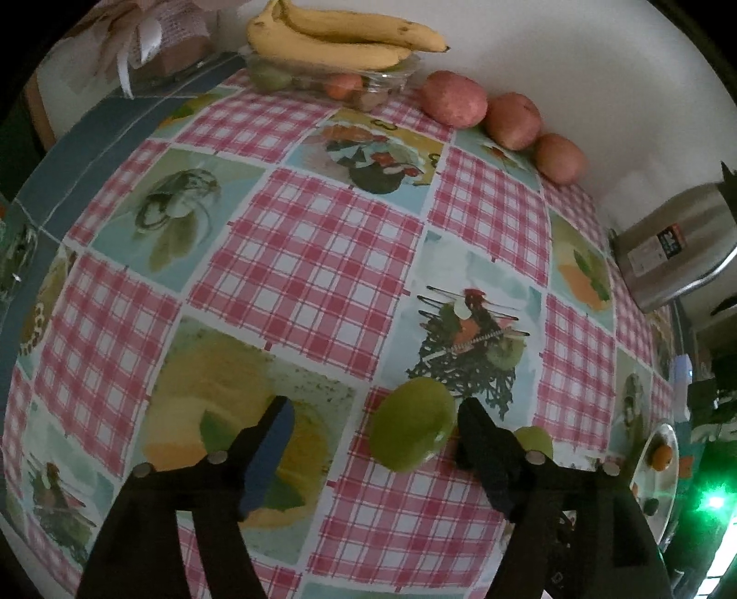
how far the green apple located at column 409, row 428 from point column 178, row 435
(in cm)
12.8
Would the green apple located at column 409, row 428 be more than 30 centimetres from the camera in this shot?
No.
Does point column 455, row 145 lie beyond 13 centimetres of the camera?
Yes.
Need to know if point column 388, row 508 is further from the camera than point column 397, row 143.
No.
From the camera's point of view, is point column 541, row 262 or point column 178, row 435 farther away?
point column 541, row 262
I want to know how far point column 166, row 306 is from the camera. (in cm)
14.2
